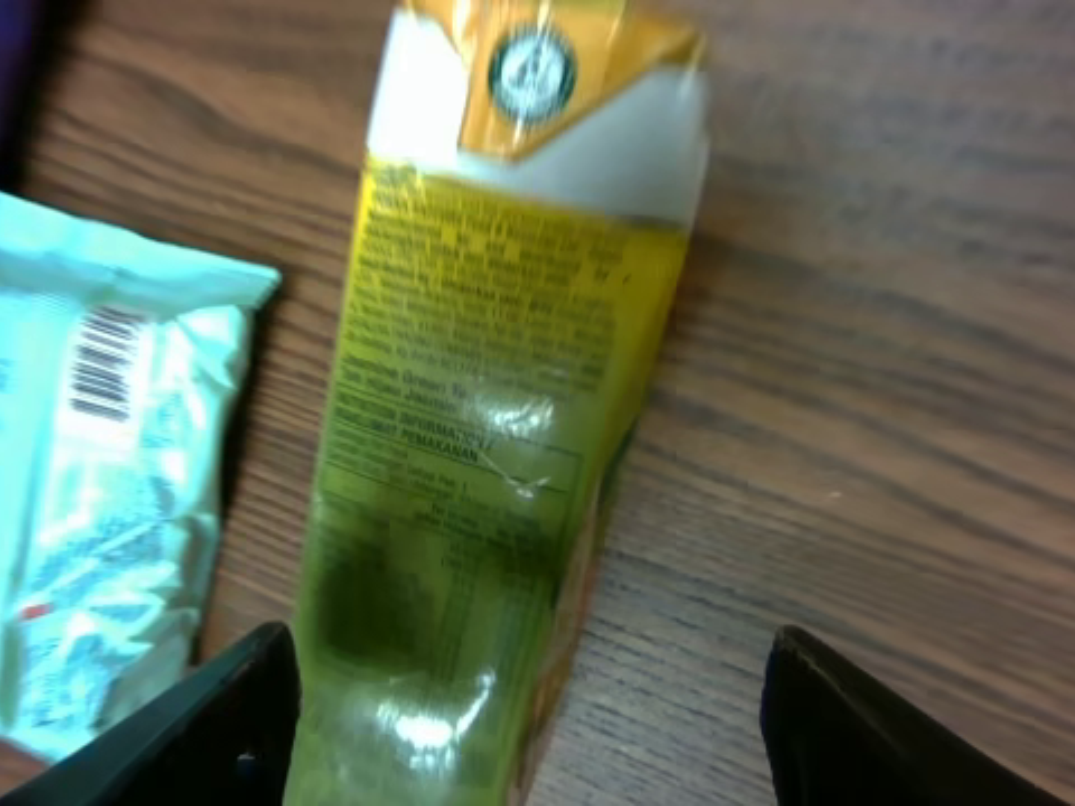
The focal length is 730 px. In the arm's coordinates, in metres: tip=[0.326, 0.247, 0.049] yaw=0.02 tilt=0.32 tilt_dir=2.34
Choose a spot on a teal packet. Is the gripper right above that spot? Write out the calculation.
Teal packet: pixel (81, 321)
Spot straight below the gripper: (527, 660)
Offset right in the picture: about -0.101 m
Offset up in the picture: about 0.040 m
Picture right, in the arm's axes = (cos(yaw), sin(yaw)) = (cos(0.02), sin(0.02)) = (1.000, 0.020)
Picture up, in the arm's axes = (-sin(yaw), cos(yaw)) = (-0.020, 1.000)
Move = offset right * picture right + offset up * picture up = -0.101 * (1.000, 0.020) + 0.040 * (-0.020, 1.000) = (-0.102, 0.038) m
Goal = tip + move = (0.326, 0.247) + (-0.102, 0.038) = (0.224, 0.285) m
Length of the move = sqrt((-0.102)^2 + 0.038^2) = 0.109 m
Lined up (within 0.02 m)? 0.109 >= 0.02, so no
